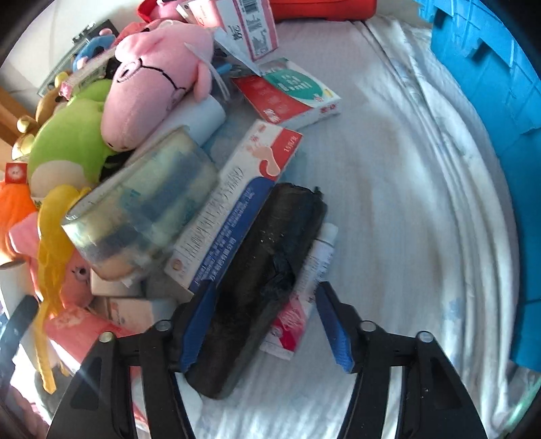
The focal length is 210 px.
<question>how far away is the black roll at pixel x=257, y=277 from the camera in this shot</question>
<answer>roughly 112 mm</answer>
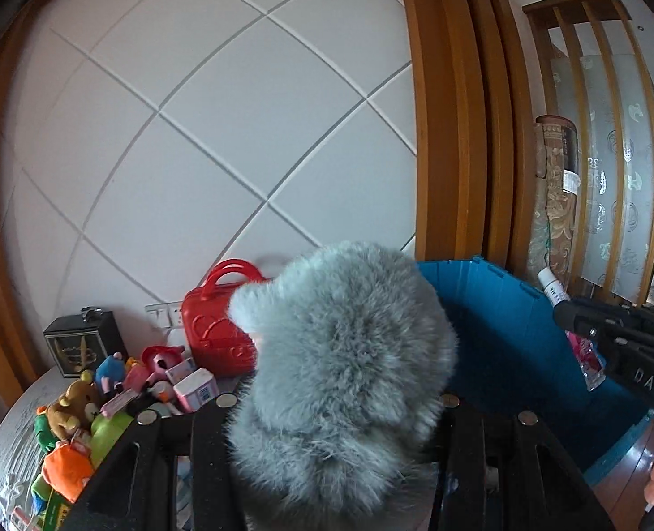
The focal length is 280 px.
<question>how far away is the fluffy gray toy at pixel x=345, y=355 from the camera in this shot</question>
<answer>roughly 66 mm</answer>
